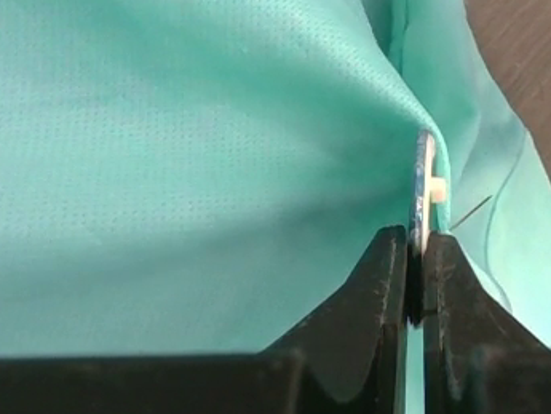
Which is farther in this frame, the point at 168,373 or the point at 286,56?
the point at 286,56

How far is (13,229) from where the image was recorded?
200mm

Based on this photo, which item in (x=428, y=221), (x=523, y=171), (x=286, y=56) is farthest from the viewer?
(x=523, y=171)

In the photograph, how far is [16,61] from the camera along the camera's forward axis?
20.5 cm

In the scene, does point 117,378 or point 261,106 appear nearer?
point 117,378

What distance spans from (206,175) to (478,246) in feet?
0.41

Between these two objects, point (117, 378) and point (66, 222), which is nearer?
point (117, 378)

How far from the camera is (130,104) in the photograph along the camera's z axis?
213 millimetres

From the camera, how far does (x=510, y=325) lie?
3.47 inches

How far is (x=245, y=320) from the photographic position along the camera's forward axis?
0.23m

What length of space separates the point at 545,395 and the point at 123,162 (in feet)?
0.63

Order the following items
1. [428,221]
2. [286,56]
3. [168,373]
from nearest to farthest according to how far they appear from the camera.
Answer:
[168,373] < [428,221] < [286,56]

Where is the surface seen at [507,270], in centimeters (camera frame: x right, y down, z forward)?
(10.1, 2.9, 29.3)

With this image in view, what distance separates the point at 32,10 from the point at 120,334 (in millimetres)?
93

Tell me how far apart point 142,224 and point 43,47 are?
0.184 feet

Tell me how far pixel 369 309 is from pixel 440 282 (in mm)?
15

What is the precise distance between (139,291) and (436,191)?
0.11 m

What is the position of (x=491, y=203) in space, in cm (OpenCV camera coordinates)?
(9.3, -0.1, 28.9)

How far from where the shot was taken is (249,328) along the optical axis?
0.736 feet

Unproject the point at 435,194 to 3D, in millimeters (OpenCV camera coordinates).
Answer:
(34, -3, 143)

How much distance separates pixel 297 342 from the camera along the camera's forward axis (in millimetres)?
88

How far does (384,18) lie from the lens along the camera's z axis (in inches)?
10.92

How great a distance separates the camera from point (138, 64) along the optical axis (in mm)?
208
